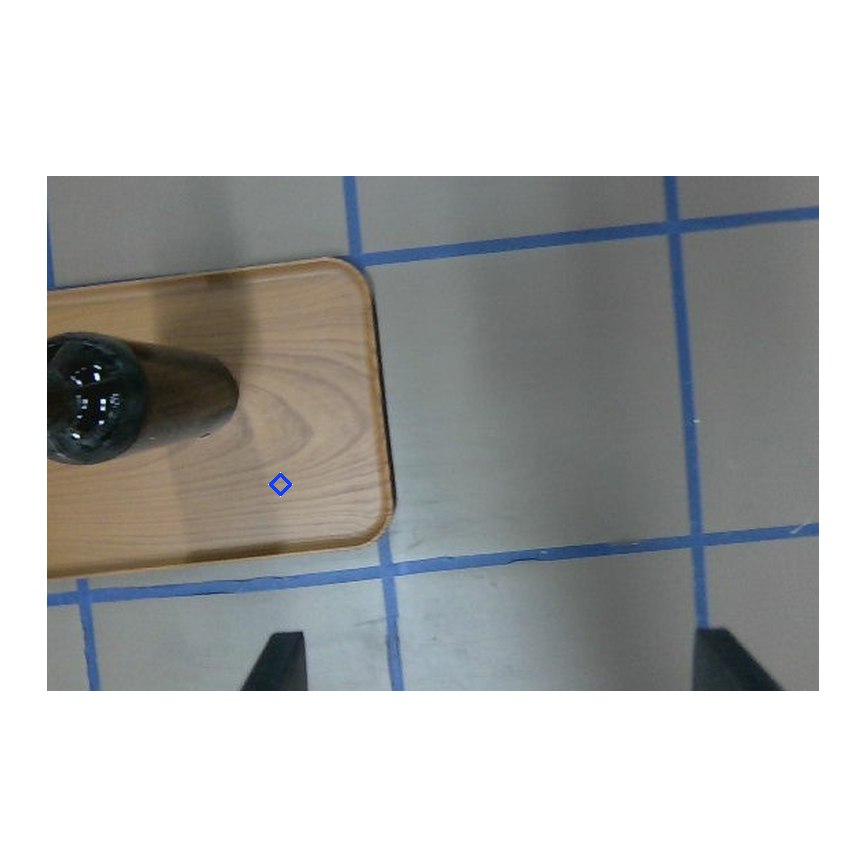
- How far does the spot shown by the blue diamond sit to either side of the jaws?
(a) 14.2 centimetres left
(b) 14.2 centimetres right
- a
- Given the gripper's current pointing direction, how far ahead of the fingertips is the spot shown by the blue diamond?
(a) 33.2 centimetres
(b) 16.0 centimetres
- a
